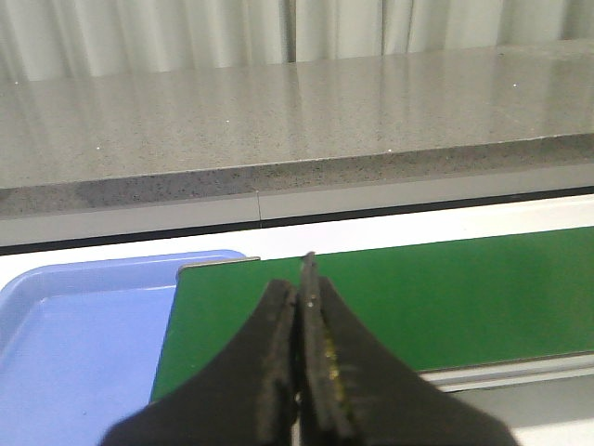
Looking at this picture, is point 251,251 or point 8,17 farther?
point 8,17

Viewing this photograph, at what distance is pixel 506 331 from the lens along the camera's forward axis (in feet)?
1.102

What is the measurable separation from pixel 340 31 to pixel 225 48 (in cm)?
28.1

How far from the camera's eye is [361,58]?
1126mm

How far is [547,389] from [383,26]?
939 millimetres

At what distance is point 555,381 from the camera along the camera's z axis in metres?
0.336

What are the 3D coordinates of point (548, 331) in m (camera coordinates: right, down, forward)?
(0.182, 0.093, 0.333)

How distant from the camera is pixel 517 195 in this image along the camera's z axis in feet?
2.104

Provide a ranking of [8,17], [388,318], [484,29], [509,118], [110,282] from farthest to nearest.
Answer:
[484,29] → [8,17] → [509,118] → [110,282] → [388,318]

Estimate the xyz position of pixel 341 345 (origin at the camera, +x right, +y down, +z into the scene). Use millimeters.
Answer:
(8, 26, 82)

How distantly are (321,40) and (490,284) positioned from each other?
0.882 meters

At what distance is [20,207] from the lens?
0.570 meters

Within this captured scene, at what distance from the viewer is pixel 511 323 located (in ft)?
1.121

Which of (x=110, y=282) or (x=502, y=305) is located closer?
(x=502, y=305)

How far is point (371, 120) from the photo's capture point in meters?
0.706

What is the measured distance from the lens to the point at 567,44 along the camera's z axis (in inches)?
41.70

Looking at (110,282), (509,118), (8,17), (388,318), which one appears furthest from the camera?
(8,17)

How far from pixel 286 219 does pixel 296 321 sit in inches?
20.51

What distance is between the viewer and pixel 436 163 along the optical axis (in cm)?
59.8

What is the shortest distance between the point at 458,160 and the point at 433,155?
0.034m

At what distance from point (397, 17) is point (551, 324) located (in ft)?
3.042

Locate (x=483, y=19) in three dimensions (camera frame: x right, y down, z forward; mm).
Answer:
(456, -449, 1131)
